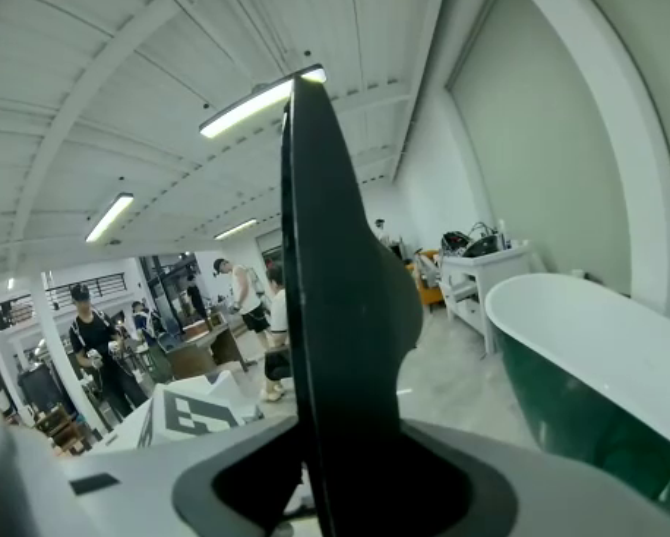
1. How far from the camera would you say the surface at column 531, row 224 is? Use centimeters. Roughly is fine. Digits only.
142
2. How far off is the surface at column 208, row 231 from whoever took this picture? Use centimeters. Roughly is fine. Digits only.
478
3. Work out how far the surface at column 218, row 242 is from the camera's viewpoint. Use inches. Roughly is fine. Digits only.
199
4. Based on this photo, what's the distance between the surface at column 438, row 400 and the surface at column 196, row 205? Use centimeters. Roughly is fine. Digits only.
457
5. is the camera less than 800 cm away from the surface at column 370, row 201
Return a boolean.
true
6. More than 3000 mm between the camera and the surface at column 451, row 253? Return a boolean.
false
